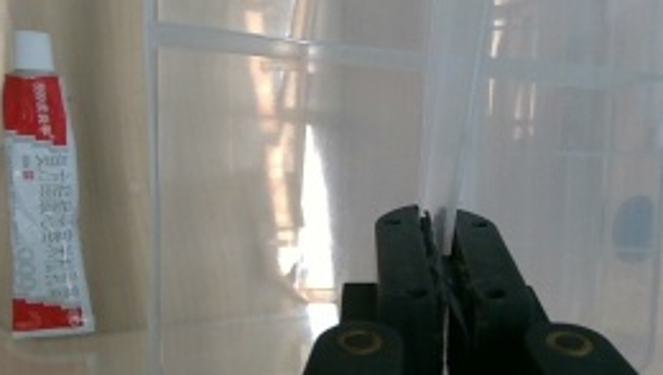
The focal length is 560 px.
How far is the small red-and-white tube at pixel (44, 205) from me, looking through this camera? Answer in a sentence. The small red-and-white tube at pixel (44, 205) has a depth from the camera of 22.8 centimeters.
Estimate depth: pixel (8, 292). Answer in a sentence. Pixel (8, 292) sits 25.2 centimeters from the camera.
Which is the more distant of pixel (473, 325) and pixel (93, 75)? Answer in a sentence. Given pixel (473, 325) and pixel (93, 75), the farther one from the lens is pixel (93, 75).
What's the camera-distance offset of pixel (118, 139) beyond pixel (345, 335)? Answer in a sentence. Pixel (118, 139) is farther from the camera than pixel (345, 335) by 19.5 centimeters.
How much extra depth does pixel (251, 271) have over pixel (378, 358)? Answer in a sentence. The difference in camera distance, pixel (251, 271) minus pixel (378, 358), is 20.0 centimeters.
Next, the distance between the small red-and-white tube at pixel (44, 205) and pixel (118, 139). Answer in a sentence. In the real scene, the small red-and-white tube at pixel (44, 205) and pixel (118, 139) are separated by 5.1 centimeters, point to point.
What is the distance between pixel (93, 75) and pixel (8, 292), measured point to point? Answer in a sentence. In the real scene, pixel (93, 75) and pixel (8, 292) are separated by 10.3 centimeters, point to point.
